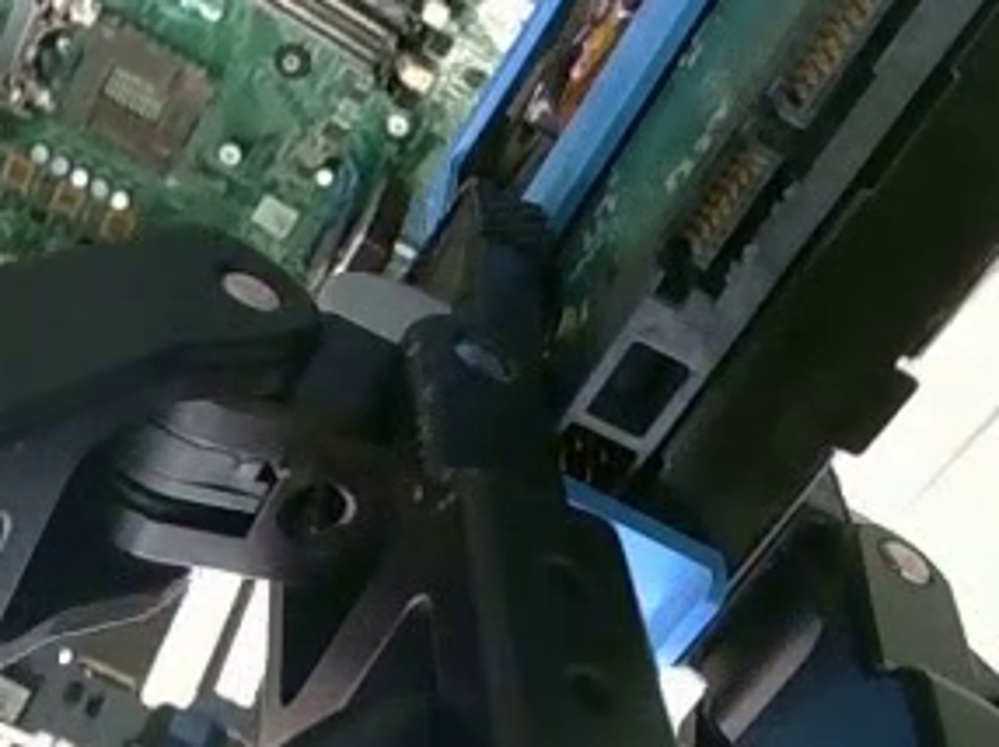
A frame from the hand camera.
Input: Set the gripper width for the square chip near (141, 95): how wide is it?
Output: approximately 1.6 inches
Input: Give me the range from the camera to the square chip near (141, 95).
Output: approximately 17.6 inches
